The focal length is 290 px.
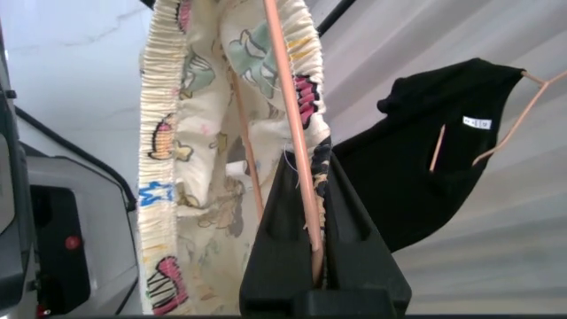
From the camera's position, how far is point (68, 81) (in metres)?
0.977

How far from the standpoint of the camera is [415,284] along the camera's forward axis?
1.100m

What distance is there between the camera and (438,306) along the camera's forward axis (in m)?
1.025

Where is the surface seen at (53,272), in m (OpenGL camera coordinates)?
(-0.499, -0.249, -0.611)

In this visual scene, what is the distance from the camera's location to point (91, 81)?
3.376ft

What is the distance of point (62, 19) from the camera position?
102.8 centimetres

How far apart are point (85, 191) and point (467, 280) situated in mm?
1179

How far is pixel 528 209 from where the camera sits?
0.768 meters

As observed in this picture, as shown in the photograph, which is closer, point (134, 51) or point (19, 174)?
point (19, 174)

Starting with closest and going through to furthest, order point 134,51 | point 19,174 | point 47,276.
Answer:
point 19,174, point 47,276, point 134,51

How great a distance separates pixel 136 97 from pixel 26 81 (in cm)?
32.7

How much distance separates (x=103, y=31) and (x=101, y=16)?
0.071 m

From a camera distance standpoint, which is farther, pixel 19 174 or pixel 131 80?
pixel 131 80

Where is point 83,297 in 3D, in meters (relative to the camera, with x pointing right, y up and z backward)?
(-0.441, -0.309, -0.622)

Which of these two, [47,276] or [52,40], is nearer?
[47,276]

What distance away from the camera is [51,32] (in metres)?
0.992

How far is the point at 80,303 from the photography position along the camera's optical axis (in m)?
0.614

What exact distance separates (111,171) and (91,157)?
76mm

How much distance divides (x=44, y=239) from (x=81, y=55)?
2.371ft

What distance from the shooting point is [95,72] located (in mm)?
1044

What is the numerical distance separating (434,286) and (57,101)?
57.94 inches

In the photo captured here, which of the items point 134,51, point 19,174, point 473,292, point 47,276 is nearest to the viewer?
point 19,174

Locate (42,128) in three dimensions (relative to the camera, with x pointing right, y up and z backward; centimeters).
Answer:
(-76.1, 9.5, -88.8)
